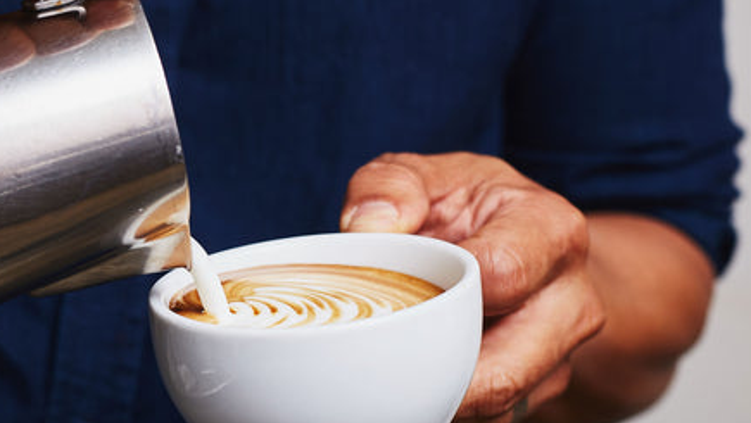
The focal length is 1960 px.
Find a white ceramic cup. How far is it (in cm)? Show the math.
Location: (325, 368)
Edges: (173, 401), (477, 337)
Apparent size = √((477 - 173)² + (401 - 337)²) = 311 px
Real size ≈ 9.5 cm
Depth = focal length · real size / apparent size = 1960 · 9.5 / 311 = 59.9 cm
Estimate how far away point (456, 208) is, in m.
0.725
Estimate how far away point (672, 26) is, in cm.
85.9
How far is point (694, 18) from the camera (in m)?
0.865
